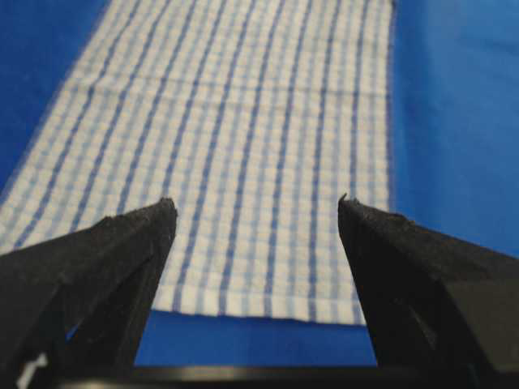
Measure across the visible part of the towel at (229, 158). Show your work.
Real size ≈ 26.3 cm
Endpoints: (28, 154), (388, 162)
Apparent size = √((388 - 28)² + (162 - 154)²) = 360 px
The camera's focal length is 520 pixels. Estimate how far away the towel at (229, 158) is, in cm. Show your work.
Depth = focal length × real size / apparent size = 520 × 26.3 / 360 = 38.0 cm
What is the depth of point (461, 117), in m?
0.408
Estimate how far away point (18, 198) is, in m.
0.351
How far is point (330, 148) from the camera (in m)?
0.386
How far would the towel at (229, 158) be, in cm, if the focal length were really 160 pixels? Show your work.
Depth = focal length × real size / apparent size = 160 × 26.3 / 360 = 11.7 cm
